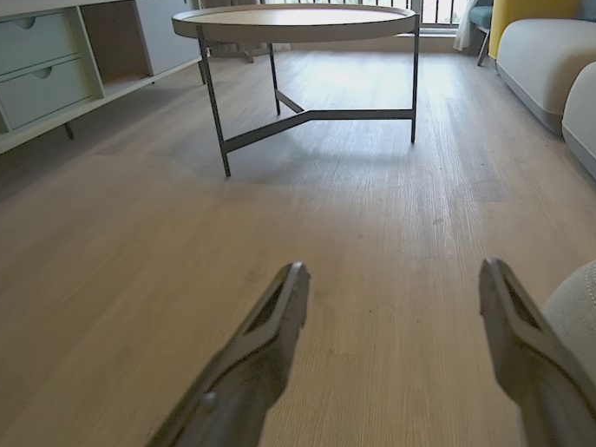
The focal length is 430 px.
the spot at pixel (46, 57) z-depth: 1.52 m
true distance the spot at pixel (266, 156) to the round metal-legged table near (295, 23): 0.52 m
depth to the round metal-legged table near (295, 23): 1.14 m
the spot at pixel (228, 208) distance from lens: 1.26 m
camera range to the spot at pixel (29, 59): 1.46 m
